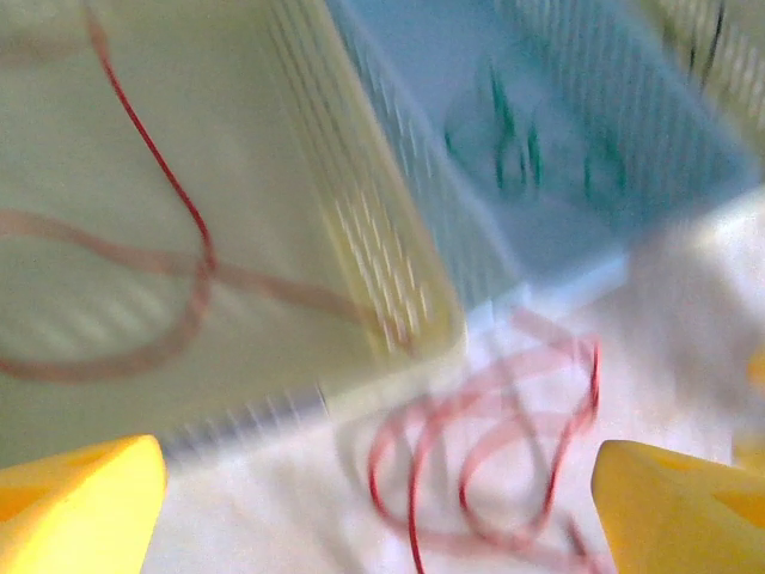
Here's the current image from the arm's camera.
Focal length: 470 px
### How far forward must the end effector still travel before its fingertips draw level with the blue basket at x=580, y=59 (inches)? Leave out the unit.
12.9

### Sideways adjustment for the blue basket (inches)?
right by 6.0

### Which direction along the image's vertical axis must the gripper shift to point at the blue basket?
up

